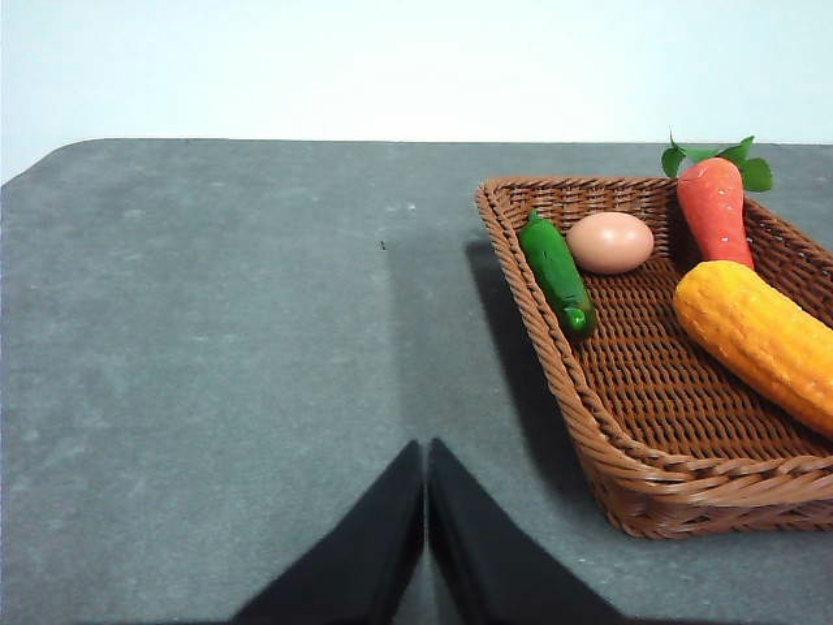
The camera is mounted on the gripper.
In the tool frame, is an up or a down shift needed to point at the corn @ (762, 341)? Go down.
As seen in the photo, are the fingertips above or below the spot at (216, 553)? In the photo, the fingertips are above the spot at (216, 553).
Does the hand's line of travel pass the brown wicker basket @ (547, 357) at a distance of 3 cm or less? no
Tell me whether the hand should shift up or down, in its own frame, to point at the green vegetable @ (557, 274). You'd move down.
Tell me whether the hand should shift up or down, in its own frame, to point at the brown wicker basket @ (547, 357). You'd move down.
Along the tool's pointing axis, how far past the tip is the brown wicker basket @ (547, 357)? Something like 12.3 cm.
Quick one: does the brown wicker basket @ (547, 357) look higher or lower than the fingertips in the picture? In the picture, the brown wicker basket @ (547, 357) appears higher than the fingertips.
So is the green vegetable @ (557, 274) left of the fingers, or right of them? For the green vegetable @ (557, 274), it's right.
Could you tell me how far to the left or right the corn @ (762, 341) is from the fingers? Estimate: 16.8 cm to the right.
